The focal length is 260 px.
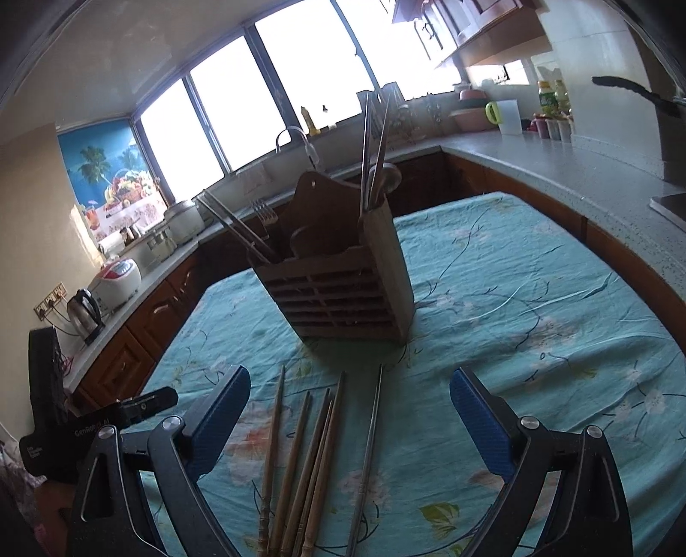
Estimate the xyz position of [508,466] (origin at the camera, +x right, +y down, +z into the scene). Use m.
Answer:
(0.048, 0.052, 0.056)

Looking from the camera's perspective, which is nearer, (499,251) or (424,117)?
(499,251)

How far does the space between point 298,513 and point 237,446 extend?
0.355 ft

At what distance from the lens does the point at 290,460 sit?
0.626 ft

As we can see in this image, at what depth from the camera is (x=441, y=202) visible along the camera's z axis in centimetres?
113.9

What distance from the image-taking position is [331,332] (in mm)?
298

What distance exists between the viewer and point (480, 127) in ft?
3.64

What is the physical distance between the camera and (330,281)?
24.4cm

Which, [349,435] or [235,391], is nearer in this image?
[235,391]

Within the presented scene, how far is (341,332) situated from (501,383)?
0.572 feet

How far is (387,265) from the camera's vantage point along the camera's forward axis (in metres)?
0.23

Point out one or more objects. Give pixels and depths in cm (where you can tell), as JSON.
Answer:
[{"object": "floral teal tablecloth", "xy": [515, 308], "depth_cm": 23.4}, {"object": "rice cooker", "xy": [117, 278]}, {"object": "wooden slatted utensil holder", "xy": [347, 300], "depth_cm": 25.4}, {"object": "grey countertop", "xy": [557, 158], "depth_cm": 41.8}, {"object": "kettle", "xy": [85, 308]}]

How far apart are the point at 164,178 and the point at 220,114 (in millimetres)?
795

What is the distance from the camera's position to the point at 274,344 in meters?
0.35

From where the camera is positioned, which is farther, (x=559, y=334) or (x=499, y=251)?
(x=499, y=251)

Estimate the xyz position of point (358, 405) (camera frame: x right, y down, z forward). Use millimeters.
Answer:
(9, 100, 222)

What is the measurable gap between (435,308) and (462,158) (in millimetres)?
755

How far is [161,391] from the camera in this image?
163 millimetres
